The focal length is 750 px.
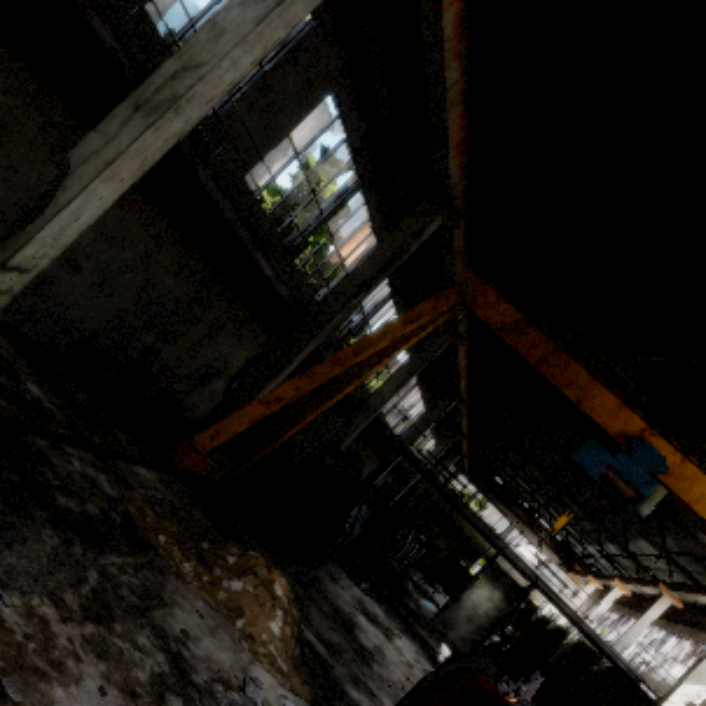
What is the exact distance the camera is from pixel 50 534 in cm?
749

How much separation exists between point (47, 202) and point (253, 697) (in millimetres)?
5786

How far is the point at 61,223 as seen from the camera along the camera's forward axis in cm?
795

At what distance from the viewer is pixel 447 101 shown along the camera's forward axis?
12478 mm

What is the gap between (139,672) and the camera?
6.59 meters

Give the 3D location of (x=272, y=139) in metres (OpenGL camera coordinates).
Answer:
(-1.59, 4.18, -15.09)

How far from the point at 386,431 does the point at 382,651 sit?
33.5ft

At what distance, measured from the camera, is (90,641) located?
6340mm

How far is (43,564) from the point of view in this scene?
6.83 meters

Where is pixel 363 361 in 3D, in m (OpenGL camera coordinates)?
(0.23, -0.21, -15.77)

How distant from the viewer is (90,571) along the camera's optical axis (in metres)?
7.51

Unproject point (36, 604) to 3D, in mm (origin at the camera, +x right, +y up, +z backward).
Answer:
(-2634, -2103, -6147)

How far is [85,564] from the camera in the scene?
7.57 m

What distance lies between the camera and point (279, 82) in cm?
1405
